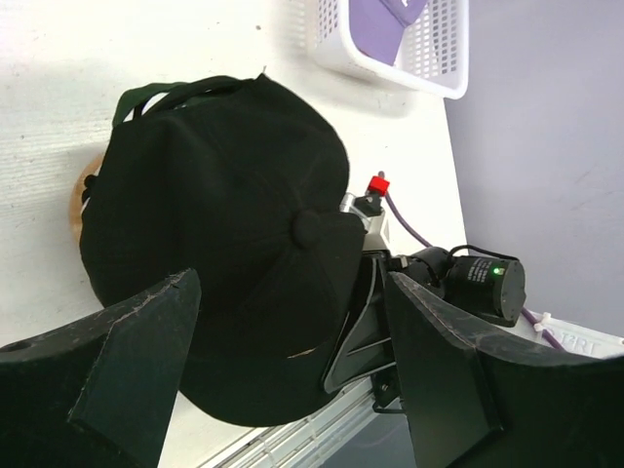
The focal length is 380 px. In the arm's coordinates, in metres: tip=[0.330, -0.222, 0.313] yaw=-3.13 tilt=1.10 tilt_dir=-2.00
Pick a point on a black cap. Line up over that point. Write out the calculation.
Black cap: at (221, 182)
Spot straight below the gripper: (229, 275)
Error right in the picture: about -0.004 m
Error up in the picture: about 0.045 m
Picture right, in the arm's axes = (cos(yaw), sin(yaw)) = (cos(-3.13), sin(-3.13)) = (-1.000, -0.012)
Picture up, in the arm's axes = (-sin(yaw), cos(yaw)) = (0.012, -1.000)
Move = error right * picture right + error up * picture up = -0.004 * (-1.000, -0.012) + 0.045 * (0.012, -1.000) = (0.005, -0.045) m
New position = tip + move = (0.330, -0.222) + (0.005, -0.045) = (0.335, -0.267) m
Length of the move = sqrt(0.005^2 + (-0.045)^2) = 0.045 m
Lined up before the move (within 0.02 m)? 0.045 >= 0.02, so no
